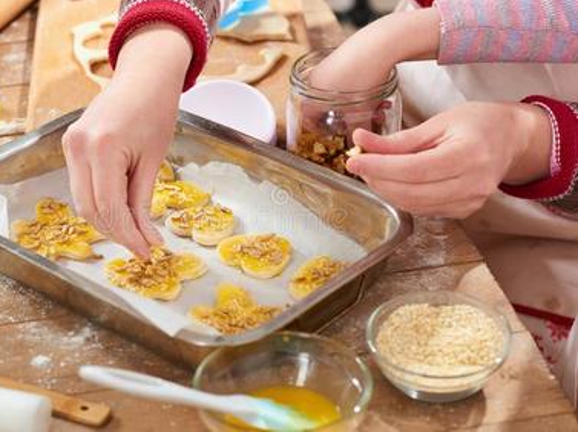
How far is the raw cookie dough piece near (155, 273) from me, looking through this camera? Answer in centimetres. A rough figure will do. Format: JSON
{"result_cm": 124}
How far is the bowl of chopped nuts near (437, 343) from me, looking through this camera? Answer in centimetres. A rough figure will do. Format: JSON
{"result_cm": 111}
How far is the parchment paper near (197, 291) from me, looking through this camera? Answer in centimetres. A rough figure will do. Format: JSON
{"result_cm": 124}
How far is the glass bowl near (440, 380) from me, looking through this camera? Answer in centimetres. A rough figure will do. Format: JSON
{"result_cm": 107}
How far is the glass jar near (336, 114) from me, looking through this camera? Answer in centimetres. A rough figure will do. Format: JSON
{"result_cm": 129}
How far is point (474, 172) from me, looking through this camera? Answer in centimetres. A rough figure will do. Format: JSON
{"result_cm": 116}
